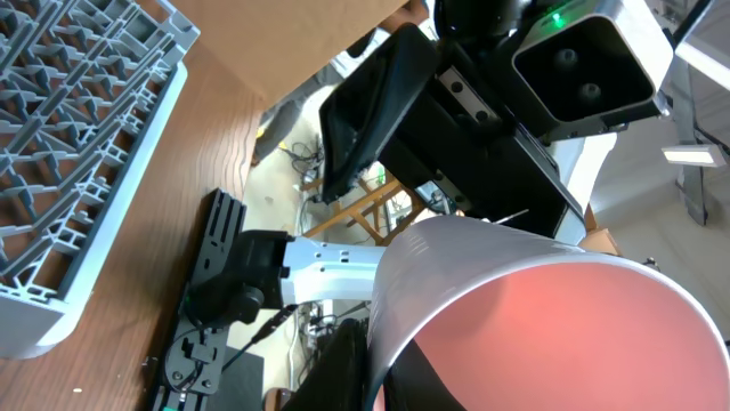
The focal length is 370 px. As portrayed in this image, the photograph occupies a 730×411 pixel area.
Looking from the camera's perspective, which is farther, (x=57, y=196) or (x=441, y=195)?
(x=57, y=196)

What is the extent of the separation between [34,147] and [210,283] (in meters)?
0.234

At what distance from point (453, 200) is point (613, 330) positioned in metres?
0.130

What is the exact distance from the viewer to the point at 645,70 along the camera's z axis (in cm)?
13.2

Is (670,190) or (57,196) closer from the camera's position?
(57,196)

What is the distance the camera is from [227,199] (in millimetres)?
606

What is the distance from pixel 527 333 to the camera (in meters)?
0.119

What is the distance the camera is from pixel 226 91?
0.774 m

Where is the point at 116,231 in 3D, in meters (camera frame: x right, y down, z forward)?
(-0.287, 0.028, 0.422)

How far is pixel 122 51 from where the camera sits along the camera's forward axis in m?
0.551

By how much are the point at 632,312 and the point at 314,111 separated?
3519 mm

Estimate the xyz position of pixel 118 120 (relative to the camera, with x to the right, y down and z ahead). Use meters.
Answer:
(-0.288, -0.100, 0.425)

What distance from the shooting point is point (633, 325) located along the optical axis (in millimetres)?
90

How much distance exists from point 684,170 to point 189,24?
5.614m

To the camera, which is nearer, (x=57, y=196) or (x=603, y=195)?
(x=57, y=196)

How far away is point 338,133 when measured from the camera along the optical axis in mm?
175

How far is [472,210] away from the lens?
21.9 centimetres
